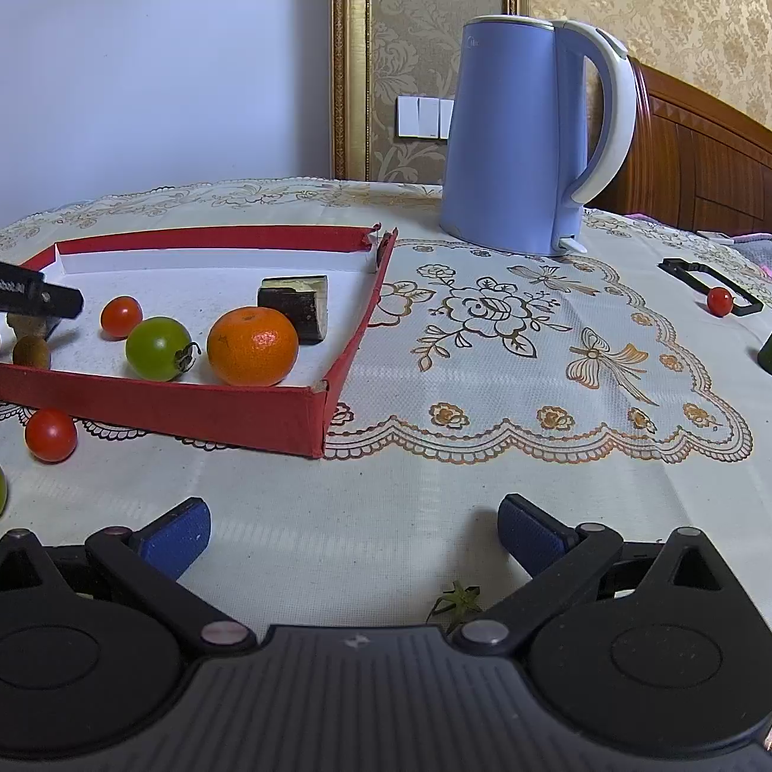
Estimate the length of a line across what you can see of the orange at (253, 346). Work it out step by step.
Actual span ≈ 4.3 cm
Opposite edges: (206, 346), (297, 346)
Span in the image = 297 - 206 = 91 px
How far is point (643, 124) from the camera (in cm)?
70.5
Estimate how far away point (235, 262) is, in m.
0.319
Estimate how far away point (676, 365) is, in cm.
23.0
